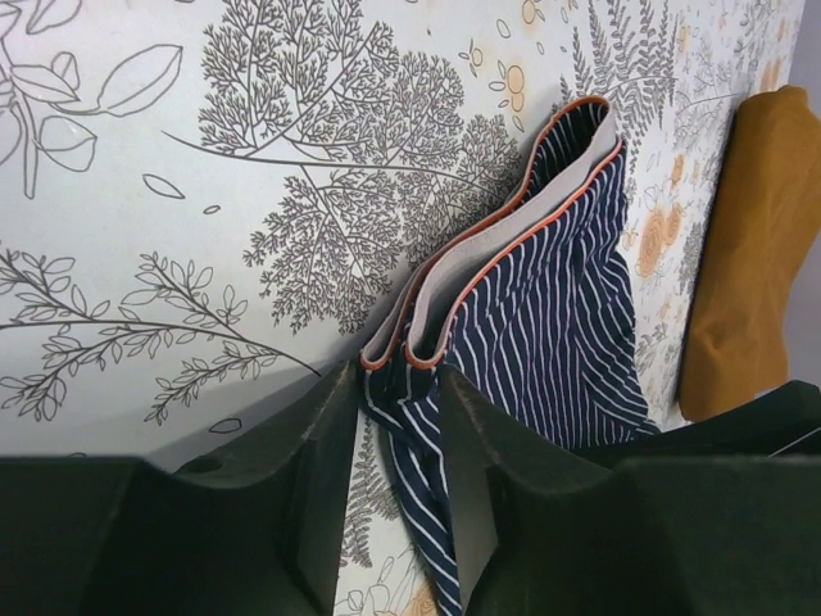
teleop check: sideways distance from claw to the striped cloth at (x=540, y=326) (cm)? Right: 6.3cm
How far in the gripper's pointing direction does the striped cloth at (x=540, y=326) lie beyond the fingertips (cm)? 5.6cm
